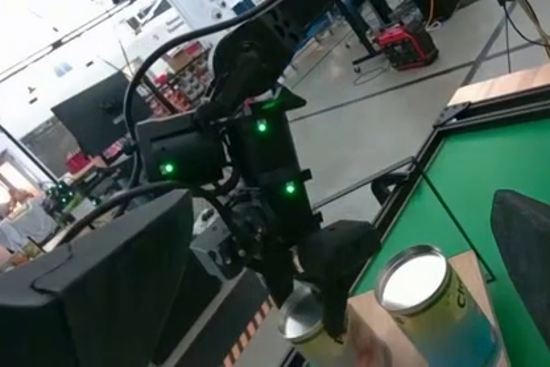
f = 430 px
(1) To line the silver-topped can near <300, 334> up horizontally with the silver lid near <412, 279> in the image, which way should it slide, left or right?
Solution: right
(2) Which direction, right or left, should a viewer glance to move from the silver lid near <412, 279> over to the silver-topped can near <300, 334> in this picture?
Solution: left
